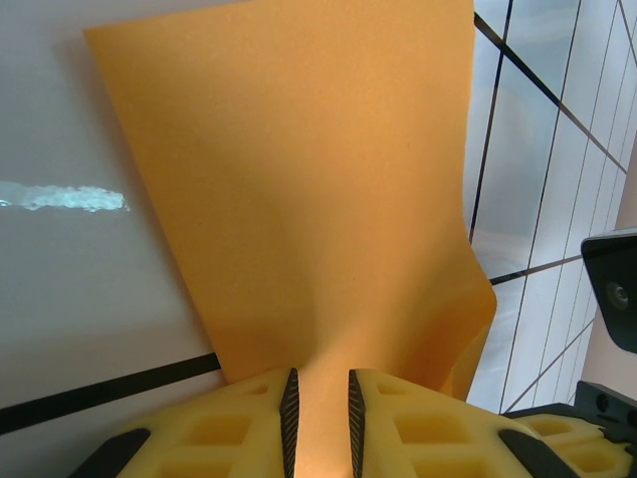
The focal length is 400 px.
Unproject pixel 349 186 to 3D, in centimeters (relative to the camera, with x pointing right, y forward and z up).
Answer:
(0.8, 9.9, 1.3)

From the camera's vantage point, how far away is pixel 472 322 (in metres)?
0.16

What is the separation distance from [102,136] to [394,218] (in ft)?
0.26

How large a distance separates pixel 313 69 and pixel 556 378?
43.4 centimetres

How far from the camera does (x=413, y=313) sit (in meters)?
0.14

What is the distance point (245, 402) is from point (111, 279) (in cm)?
3.3

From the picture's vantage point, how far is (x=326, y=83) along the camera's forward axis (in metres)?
0.09

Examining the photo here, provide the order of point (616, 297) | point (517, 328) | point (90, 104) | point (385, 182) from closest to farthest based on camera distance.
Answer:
point (90, 104), point (385, 182), point (616, 297), point (517, 328)

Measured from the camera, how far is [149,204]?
65 mm

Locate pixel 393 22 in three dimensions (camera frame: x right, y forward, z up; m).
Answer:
(0.019, 0.102, 0.056)

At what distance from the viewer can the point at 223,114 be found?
0.07 meters

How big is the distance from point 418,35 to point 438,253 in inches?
2.76

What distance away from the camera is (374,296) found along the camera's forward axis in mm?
116

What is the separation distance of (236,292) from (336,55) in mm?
57

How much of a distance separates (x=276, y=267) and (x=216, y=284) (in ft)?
0.05

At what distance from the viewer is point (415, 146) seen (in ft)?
0.39

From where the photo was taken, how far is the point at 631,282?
128 millimetres

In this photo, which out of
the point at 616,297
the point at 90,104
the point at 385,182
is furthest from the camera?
the point at 616,297

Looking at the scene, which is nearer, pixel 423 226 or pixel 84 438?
pixel 84 438

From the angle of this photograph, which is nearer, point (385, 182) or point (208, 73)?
point (208, 73)

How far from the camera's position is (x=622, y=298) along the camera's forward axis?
0.13 meters

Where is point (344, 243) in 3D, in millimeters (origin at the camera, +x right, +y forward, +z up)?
(7, 102, -1)
